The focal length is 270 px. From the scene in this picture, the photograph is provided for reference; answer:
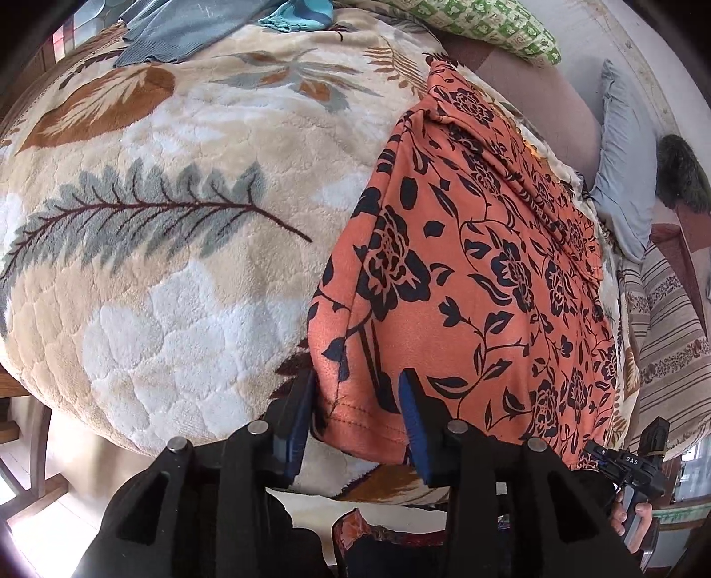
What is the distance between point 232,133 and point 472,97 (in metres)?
0.316

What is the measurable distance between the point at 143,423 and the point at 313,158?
181 millimetres

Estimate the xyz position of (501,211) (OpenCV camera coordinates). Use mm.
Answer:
(149, -96, 236)

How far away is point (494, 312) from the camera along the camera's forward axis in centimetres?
18.6

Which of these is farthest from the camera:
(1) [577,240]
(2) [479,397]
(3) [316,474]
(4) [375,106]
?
(1) [577,240]

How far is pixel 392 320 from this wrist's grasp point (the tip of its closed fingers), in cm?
3.8

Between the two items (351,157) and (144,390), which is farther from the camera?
(351,157)

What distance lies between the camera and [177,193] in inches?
4.64

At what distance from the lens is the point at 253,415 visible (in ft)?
0.386

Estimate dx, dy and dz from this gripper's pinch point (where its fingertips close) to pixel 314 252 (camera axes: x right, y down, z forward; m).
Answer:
(-0.021, -0.064, 0.014)

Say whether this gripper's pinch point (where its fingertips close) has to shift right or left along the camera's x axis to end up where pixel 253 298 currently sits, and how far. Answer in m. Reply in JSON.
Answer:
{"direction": "left", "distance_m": 0.049}

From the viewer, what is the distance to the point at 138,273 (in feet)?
0.343

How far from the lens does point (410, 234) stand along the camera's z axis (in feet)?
0.554

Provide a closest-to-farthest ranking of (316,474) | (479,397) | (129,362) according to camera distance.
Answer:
1. (129,362)
2. (316,474)
3. (479,397)

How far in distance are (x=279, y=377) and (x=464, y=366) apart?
11.4 cm

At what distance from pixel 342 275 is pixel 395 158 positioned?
107 millimetres

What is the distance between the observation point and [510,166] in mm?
260

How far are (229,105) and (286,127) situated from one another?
0.051m

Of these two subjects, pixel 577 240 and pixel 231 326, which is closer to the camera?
pixel 231 326

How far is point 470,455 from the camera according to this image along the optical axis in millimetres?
61

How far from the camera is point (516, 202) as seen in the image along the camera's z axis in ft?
0.887

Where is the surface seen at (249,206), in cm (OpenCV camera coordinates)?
(-5.6, -5.4, 13.2)

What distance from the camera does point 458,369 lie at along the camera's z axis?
0.160 metres

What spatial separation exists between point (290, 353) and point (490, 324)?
14.1cm

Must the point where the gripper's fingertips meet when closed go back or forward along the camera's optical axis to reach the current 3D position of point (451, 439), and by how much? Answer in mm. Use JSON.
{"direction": "back", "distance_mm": 61}

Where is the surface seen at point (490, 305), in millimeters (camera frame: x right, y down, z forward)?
(101, 0, 186)
